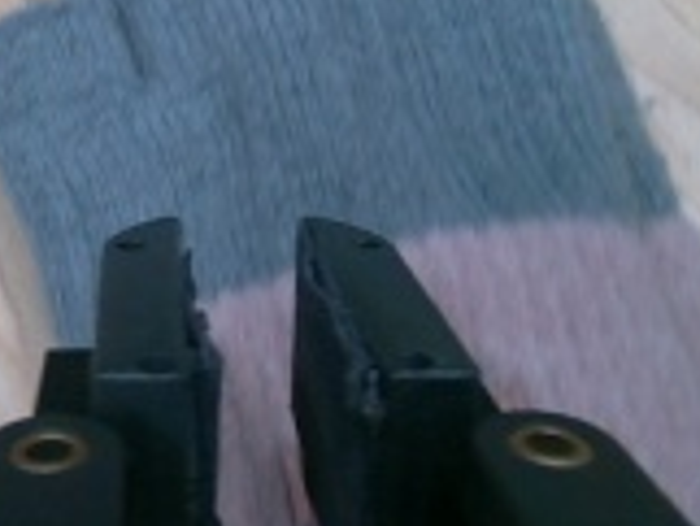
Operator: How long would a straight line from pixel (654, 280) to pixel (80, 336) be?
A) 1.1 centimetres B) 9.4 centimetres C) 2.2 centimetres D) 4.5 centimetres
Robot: B)
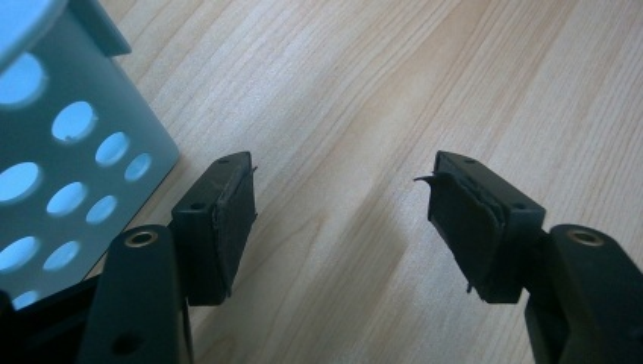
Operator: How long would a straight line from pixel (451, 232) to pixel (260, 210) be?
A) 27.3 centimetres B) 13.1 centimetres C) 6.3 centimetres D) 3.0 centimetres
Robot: C)
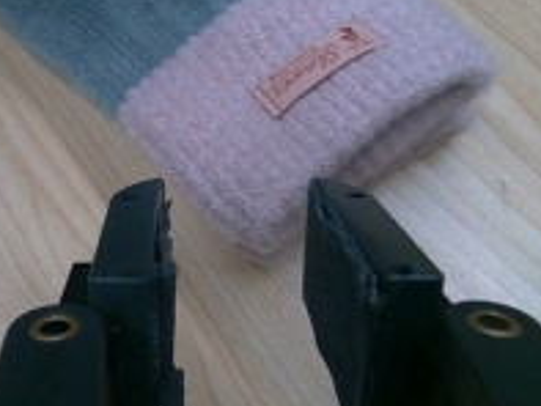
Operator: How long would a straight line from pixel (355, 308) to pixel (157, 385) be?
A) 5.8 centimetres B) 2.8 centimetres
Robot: B)
